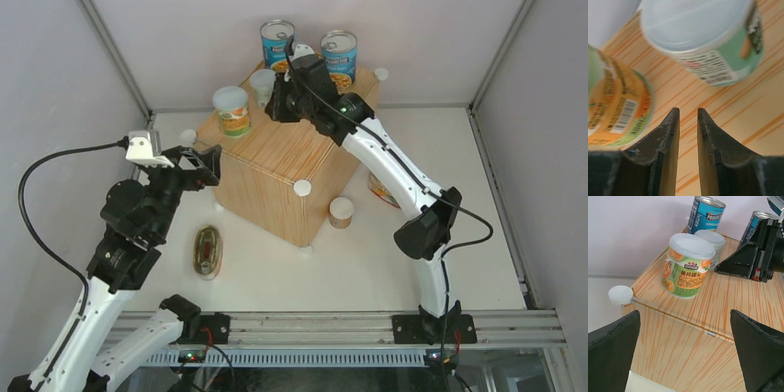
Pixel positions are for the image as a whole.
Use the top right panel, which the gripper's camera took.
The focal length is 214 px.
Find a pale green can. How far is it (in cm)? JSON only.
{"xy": [705, 16], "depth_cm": 10.9}
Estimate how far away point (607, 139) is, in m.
0.16
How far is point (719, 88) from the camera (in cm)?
17.0
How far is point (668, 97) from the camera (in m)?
0.19
